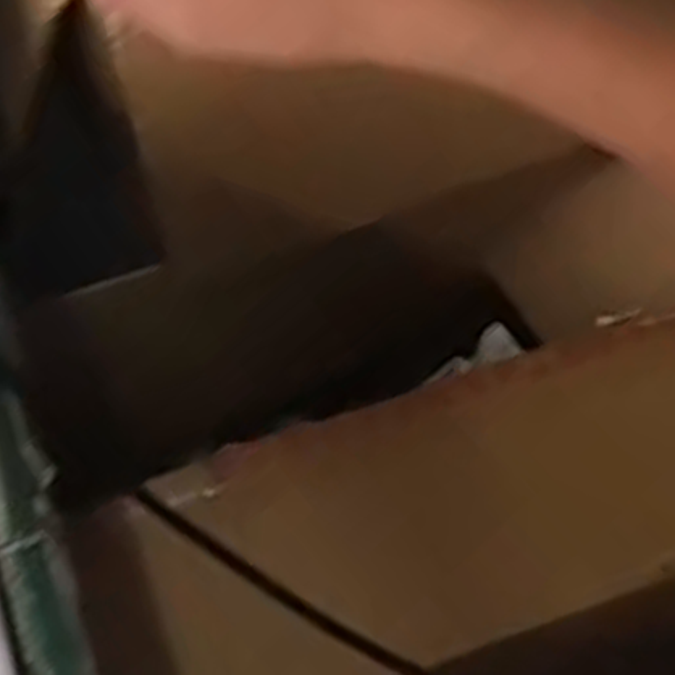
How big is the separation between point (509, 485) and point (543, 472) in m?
0.017

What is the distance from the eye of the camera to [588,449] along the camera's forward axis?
2.008 feet

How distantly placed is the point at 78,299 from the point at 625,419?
296mm

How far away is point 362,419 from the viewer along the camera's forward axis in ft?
2.041

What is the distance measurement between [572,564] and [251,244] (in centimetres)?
22.4

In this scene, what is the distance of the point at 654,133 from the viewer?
15.28 inches

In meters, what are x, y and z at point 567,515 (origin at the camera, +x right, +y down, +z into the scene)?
(0.109, 0.083, 0.602)

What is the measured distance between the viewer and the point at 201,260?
0.647 m

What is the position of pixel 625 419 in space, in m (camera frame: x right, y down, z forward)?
(0.143, 0.039, 0.626)

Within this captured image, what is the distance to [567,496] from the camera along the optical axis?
0.603 meters

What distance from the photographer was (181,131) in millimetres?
573

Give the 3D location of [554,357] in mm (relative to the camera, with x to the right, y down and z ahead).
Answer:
(112, 9, 646)

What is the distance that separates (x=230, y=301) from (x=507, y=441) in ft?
0.582

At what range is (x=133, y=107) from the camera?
56.4 cm

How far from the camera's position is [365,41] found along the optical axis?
0.386 m

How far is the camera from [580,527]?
1.971 ft
